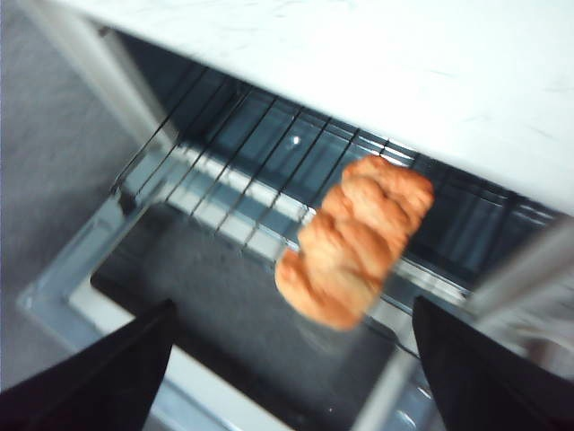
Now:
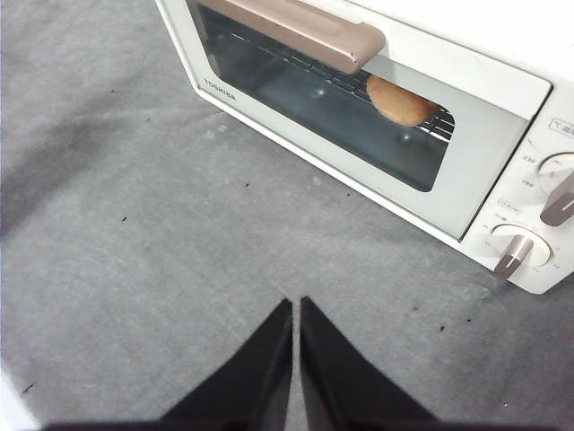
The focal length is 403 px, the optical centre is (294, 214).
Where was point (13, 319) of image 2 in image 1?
out of view
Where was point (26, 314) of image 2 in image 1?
out of view
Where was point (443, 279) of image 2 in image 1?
hidden
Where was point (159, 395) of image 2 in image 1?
out of view
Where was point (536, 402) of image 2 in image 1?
out of view
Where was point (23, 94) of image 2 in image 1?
out of view
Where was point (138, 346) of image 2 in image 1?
out of view
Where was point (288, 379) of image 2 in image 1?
on the gripper
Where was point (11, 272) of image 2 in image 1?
out of view
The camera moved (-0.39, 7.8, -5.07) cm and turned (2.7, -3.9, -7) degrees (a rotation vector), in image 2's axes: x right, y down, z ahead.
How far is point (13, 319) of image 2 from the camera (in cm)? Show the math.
Same point in image 1: out of view, so can't triangulate
Depth ≈ 35.5 cm
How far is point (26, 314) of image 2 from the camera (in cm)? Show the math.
Same point in image 1: out of view, so can't triangulate
Depth ≈ 35.6 cm
